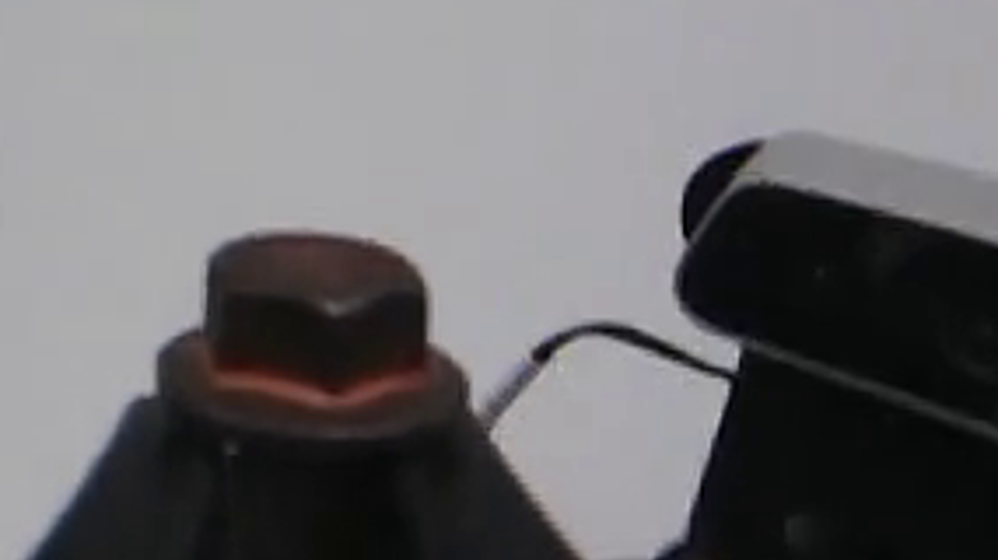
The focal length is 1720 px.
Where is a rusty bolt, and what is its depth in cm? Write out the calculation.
Location: (320, 313)
Endpoints: (204, 315), (425, 315)
Size in the image = 425 − 204 = 221 px
Real size ≈ 1.4 cm
Depth = focal length × real size ÷ size in the image = 1720 × 1.4 ÷ 221 = 10.9 cm
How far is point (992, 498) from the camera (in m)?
0.209
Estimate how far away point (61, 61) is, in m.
0.685
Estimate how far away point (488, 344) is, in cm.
65.3
